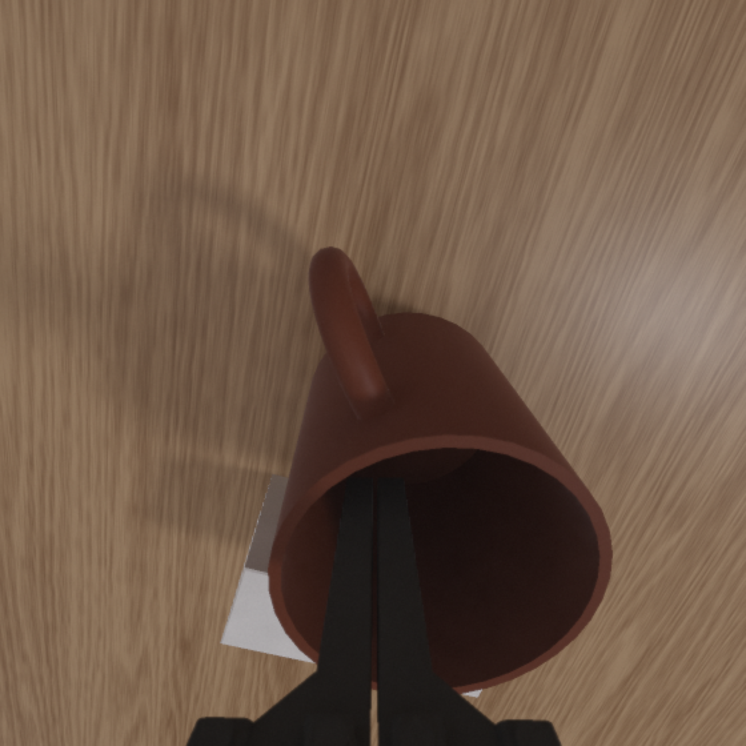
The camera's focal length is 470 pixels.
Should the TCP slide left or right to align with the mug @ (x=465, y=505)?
right
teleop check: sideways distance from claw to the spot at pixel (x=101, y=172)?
left 9.5 centimetres
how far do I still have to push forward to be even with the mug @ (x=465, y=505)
about 5.2 centimetres
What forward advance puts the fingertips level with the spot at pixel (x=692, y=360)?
about 8.6 centimetres
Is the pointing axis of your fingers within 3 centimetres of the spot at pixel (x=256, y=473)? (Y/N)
N
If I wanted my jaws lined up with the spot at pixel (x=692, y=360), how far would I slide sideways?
right 13.2 centimetres
